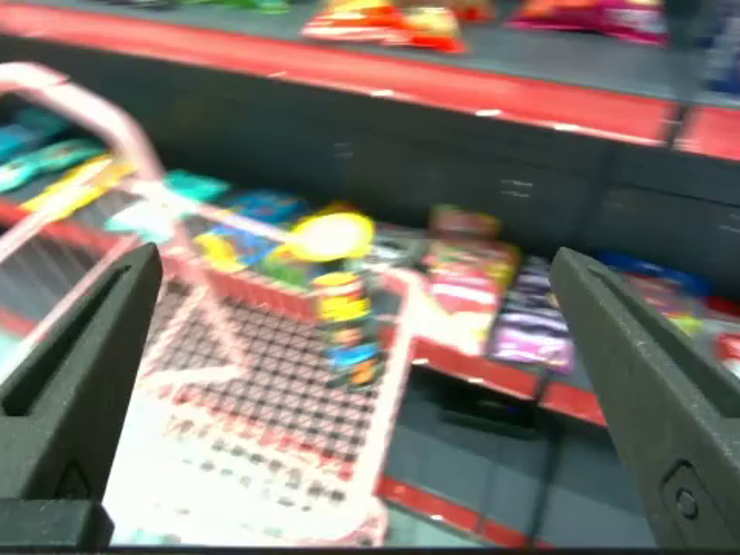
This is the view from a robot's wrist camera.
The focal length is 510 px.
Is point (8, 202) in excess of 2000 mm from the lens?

no

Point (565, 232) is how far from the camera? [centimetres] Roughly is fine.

It's about 93 cm away.

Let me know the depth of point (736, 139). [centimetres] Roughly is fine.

Depth: 48 cm.

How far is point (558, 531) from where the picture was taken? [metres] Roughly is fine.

1.01 m from the camera.

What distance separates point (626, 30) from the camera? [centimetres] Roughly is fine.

About 61 cm.

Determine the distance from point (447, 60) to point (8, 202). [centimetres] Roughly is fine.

Looks like 96 cm.

